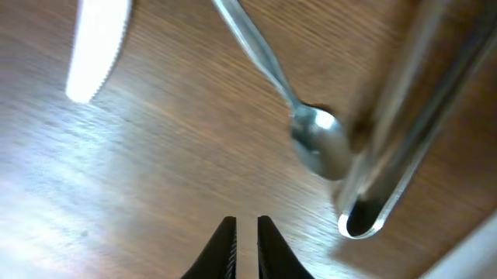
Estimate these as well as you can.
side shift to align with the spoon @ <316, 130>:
Right 38mm.
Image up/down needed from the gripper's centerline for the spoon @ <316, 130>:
Up.
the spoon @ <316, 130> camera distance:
140mm.
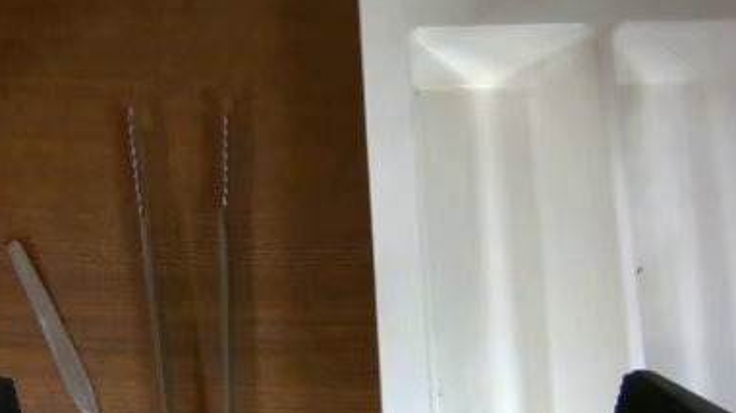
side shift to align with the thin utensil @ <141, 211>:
Left 78mm.
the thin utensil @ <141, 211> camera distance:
272mm.
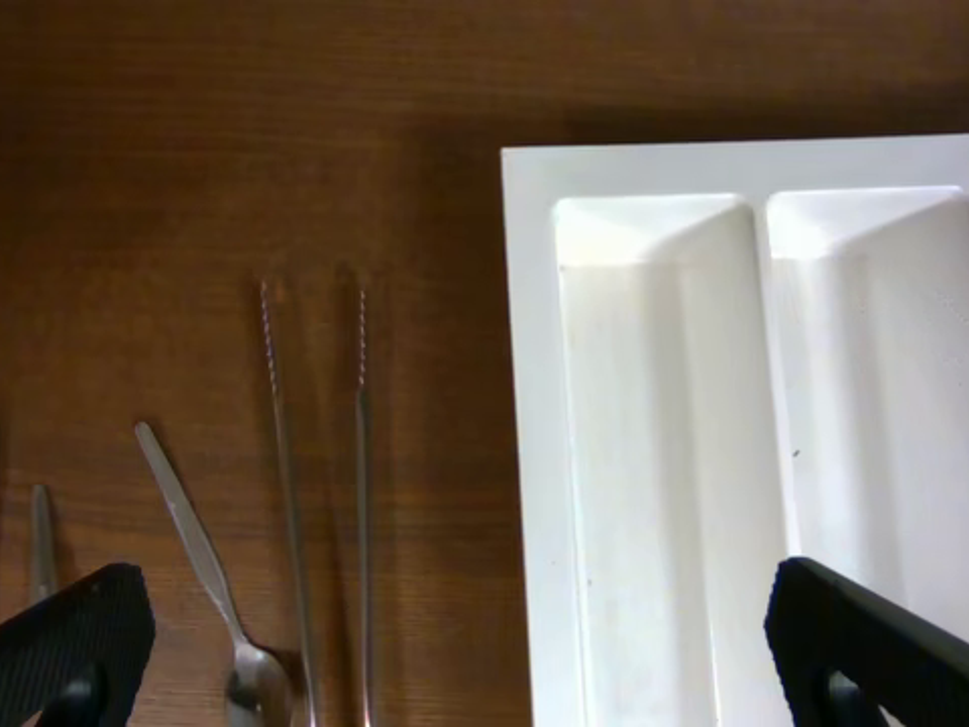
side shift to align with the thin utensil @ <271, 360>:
Left 80mm.
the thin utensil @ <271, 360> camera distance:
274mm.
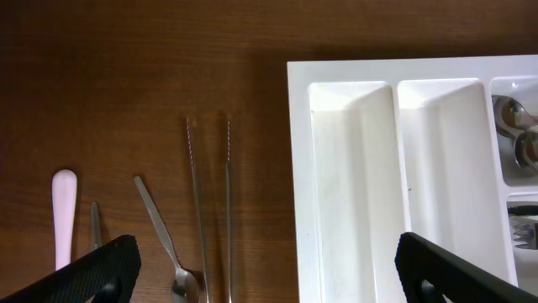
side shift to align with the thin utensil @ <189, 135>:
Left 81mm.
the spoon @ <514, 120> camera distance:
261mm.
